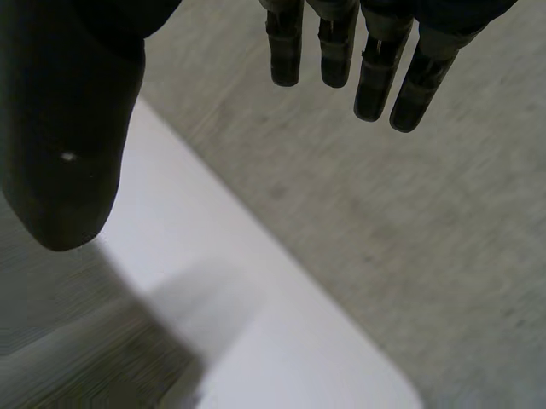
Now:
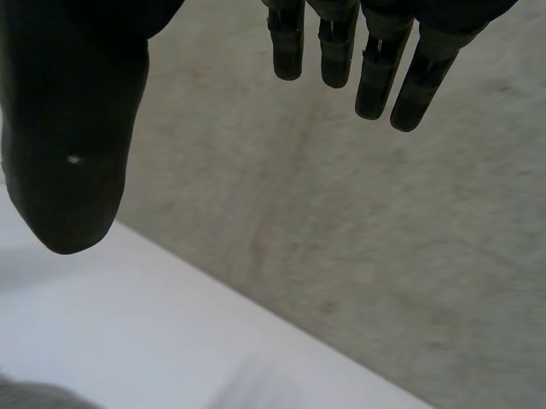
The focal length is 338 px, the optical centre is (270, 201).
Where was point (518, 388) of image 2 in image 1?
[426, 316]
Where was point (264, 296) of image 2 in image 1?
[217, 163]
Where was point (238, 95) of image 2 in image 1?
out of view
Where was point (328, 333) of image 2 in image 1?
[269, 218]
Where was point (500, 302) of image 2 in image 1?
[446, 235]
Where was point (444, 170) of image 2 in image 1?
[449, 80]
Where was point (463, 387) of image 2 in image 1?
[378, 302]
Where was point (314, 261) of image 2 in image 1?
[279, 140]
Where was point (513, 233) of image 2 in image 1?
[491, 168]
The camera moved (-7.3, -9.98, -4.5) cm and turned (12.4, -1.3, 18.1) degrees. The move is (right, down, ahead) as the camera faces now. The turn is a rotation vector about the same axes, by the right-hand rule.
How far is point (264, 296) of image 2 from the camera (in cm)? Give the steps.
Same point in image 1: (217, 163)
Lens distortion: small
Corrected for the turn = (217, 163) rotated by (-12.4, 1.3, -18.1) degrees = (227, 252)
Parallax in y = 252 - 296 = -44 px
Pixels from centre = 252 - 201 = 51 px
Depth = (focal length × move down - pixels from centre × move ahead) / parallax = (338 × (-9.98) - 51 × (-4.5)) / (-44) = (-3373.24 - (-229.5)) / (-44) = -3143.74 / (-44) = 71.4 cm
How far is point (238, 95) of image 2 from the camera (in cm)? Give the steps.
Same point in image 1: out of view, so can't triangulate
Depth by eye ≈ 71.8 cm
